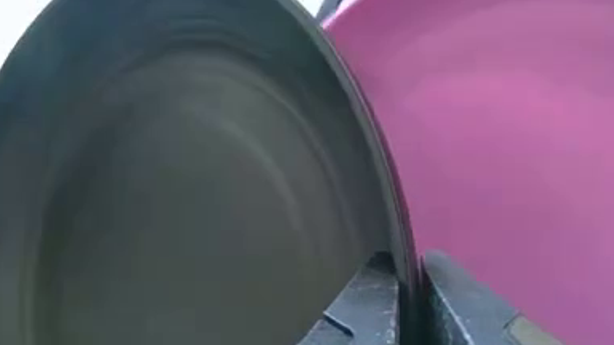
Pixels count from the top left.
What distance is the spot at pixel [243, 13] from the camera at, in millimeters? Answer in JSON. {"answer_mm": 145}
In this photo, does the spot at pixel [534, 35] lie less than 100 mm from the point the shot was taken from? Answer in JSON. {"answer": false}
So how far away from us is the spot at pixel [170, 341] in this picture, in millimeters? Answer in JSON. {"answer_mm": 169}
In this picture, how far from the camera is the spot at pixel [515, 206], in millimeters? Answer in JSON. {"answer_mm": 181}
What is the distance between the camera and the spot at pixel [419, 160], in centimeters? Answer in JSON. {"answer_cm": 20.1}
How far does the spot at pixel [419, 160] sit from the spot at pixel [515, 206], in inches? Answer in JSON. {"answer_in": 1.6}
